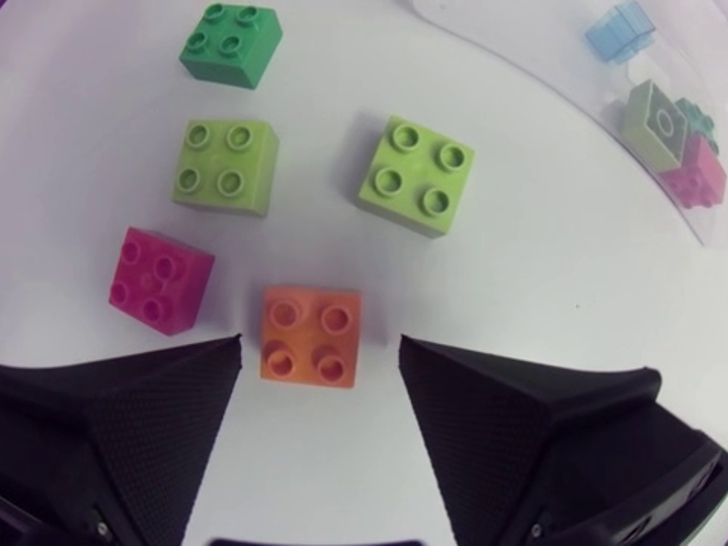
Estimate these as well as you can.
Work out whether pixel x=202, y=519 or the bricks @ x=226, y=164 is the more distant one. pixel x=202, y=519
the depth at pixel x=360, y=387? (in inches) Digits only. 5.0
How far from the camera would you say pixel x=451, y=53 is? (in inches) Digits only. 4.9
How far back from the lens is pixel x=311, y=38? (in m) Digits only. 0.123
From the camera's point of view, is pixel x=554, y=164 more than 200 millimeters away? no
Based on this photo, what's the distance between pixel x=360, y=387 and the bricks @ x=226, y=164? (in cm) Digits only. 9.4
